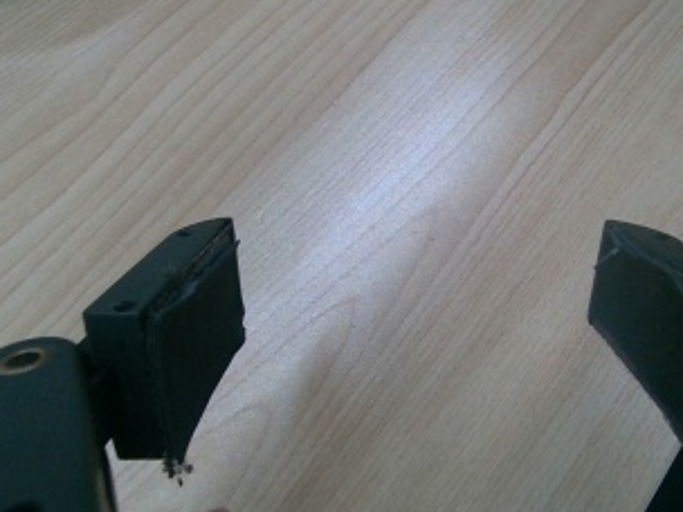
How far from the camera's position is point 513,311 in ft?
0.487

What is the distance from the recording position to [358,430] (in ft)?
0.462

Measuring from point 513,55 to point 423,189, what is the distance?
68 millimetres

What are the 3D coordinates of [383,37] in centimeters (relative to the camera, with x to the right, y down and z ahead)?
(1.6, -8.4, 18.7)

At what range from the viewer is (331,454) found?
5.47 inches

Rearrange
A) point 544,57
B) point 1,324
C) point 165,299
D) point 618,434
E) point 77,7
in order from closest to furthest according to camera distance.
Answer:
point 165,299 → point 618,434 → point 1,324 → point 544,57 → point 77,7

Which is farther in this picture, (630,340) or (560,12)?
(560,12)

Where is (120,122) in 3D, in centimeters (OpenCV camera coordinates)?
(-7.8, -4.8, 18.1)

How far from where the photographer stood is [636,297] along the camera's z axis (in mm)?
87

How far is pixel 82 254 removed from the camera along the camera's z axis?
6.49 inches

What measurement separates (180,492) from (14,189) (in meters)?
0.116

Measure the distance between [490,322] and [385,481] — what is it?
0.184 feet

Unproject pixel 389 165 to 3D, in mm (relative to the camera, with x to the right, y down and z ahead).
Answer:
(17, -31, 168)

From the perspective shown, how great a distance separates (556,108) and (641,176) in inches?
1.51

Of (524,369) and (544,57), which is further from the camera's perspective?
(544,57)

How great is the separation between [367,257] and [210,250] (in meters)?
0.071

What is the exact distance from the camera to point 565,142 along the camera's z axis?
0.546 ft

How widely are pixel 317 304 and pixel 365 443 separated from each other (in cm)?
4.4

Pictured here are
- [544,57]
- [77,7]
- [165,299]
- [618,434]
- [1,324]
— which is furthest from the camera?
[77,7]

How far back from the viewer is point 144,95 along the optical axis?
0.184 meters

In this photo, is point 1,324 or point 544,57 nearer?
point 1,324

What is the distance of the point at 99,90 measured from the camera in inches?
7.34

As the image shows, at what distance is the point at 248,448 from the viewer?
142 mm
